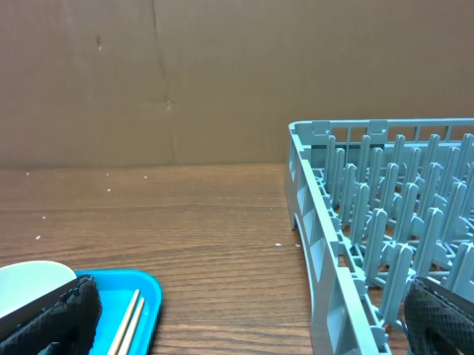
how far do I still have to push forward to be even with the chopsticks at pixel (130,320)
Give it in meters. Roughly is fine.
0.14
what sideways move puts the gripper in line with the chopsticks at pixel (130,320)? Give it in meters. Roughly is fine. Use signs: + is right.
-0.11
